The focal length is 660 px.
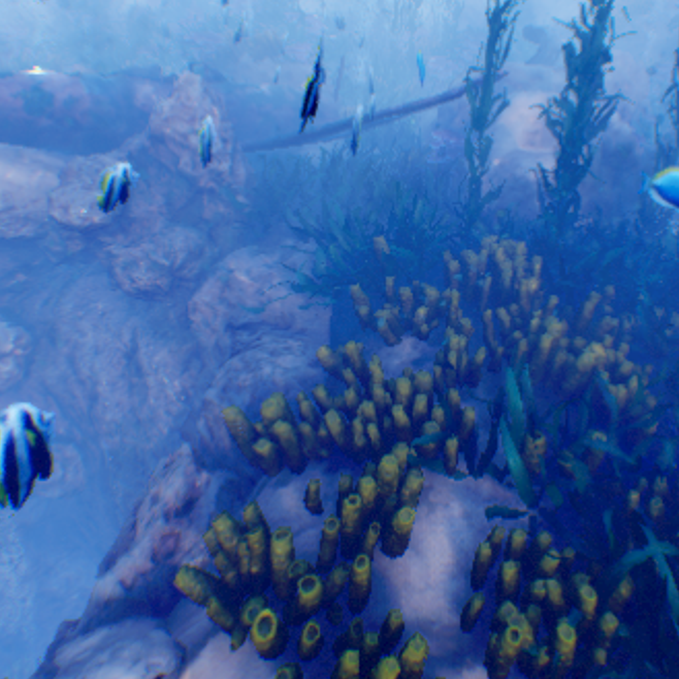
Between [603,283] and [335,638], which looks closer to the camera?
[335,638]

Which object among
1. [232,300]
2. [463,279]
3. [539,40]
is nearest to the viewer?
[463,279]

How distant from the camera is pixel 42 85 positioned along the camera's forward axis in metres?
11.3

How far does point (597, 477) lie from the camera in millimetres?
5496

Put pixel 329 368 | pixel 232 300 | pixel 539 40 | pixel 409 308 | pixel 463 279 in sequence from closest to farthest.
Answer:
pixel 329 368 < pixel 409 308 < pixel 463 279 < pixel 232 300 < pixel 539 40

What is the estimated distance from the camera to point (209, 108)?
10.8 metres

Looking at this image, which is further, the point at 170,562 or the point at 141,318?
the point at 141,318

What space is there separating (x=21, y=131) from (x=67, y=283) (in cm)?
266

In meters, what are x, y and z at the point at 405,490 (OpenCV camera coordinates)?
(0.54, 1.13, 5.22)

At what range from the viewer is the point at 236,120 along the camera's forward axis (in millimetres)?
13811

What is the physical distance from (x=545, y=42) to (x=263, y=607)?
16258mm

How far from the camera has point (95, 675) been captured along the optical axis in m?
4.75

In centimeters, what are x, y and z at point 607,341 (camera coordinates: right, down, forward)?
(283, 1, 668)

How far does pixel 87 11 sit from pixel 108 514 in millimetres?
20528

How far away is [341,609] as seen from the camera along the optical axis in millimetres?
4783

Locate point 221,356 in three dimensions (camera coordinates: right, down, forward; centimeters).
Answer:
(-150, 16, 905)

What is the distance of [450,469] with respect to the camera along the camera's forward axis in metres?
5.61

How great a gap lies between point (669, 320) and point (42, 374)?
10169 millimetres

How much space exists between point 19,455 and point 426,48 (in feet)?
72.1

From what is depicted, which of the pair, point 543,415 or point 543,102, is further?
point 543,102

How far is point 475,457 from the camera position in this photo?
19.4 ft

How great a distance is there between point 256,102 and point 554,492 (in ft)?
38.1

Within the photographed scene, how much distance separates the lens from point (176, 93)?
10.7m
